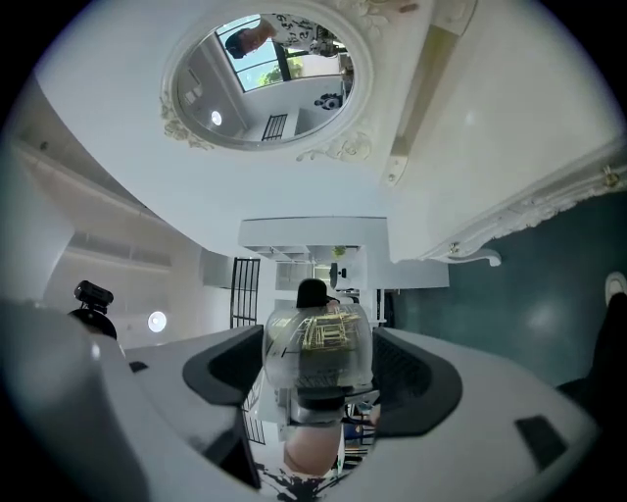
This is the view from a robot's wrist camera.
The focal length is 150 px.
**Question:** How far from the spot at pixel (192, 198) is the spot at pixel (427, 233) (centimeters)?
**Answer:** about 138.9 cm

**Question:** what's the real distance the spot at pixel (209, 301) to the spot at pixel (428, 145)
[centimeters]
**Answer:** about 515.4 cm

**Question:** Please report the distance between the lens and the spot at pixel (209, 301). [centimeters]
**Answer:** about 371.1 cm

